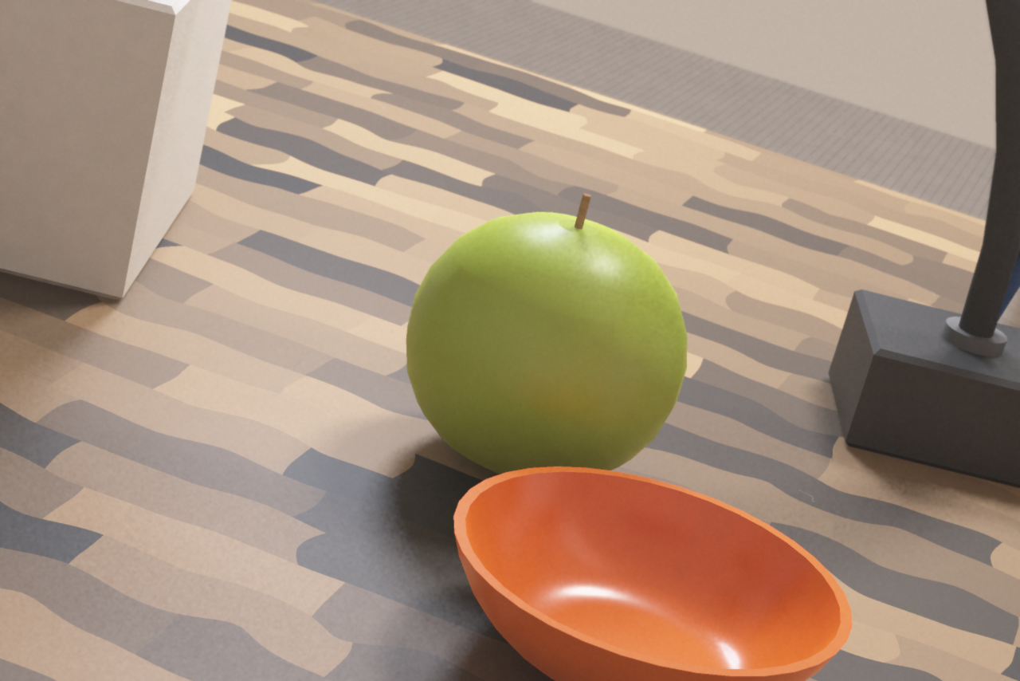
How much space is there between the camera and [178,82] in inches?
27.18

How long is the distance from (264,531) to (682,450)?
0.171m

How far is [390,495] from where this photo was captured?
603 millimetres

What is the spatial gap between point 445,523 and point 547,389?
0.047 m

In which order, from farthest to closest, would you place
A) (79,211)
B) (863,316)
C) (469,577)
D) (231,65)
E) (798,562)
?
(231,65) > (863,316) > (79,211) > (798,562) > (469,577)

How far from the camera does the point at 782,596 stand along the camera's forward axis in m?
0.561

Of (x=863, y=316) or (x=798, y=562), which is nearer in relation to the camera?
(x=798, y=562)

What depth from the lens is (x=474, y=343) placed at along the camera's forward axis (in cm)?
59.5

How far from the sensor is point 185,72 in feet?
2.300

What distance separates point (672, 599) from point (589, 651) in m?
0.084

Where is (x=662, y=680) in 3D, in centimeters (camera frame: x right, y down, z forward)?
(3.5, 7.9, 49.1)

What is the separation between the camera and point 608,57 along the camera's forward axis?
5119 mm

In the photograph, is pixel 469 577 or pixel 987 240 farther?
pixel 987 240

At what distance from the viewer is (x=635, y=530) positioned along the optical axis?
0.580 metres

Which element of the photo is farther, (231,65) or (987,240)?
(231,65)

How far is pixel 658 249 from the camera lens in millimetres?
875

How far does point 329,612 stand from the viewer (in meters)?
0.533

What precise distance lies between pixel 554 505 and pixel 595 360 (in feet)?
0.147

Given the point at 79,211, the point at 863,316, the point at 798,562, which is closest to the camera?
the point at 798,562

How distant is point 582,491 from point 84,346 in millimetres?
170

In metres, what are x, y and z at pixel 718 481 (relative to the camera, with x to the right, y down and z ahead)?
(0.066, 0.044, 0.669)

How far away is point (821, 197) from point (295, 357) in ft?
1.328

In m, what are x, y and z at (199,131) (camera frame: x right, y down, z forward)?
(-0.113, -0.076, 0.773)
